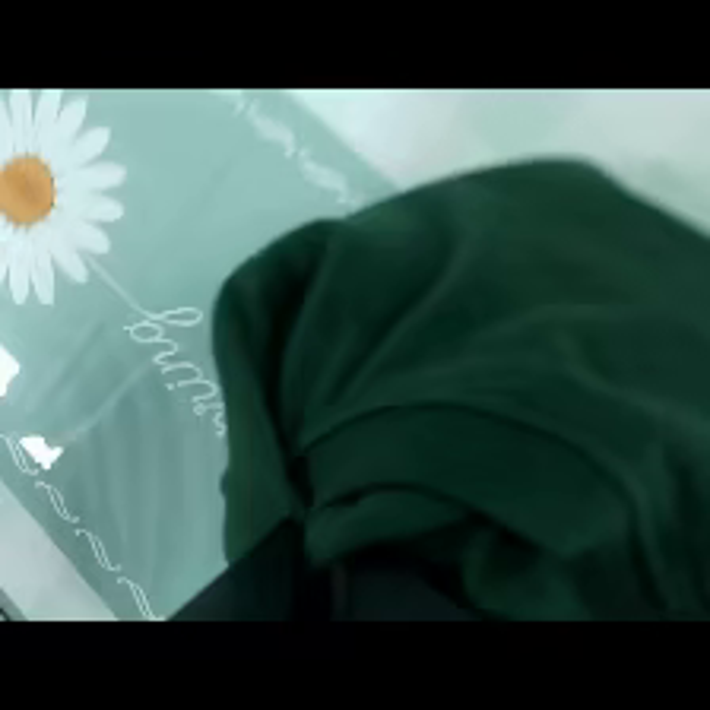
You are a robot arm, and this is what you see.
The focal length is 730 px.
**Which of the two, the surface at (448, 179) or the surface at (30, 258), is further from the camera?
A: the surface at (448, 179)
B: the surface at (30, 258)**
B: the surface at (30, 258)

**Say the depth of the surface at (673, 207).
A: 177mm
B: 306mm
C: 530mm**
B: 306mm

**Say the depth of the surface at (350, 191).
A: 147mm
B: 96mm
C: 346mm
D: 226mm**
C: 346mm

**Tell me the distance between the camera and the surface at (49, 334).
A: 1174mm
B: 698mm
C: 415mm**
C: 415mm

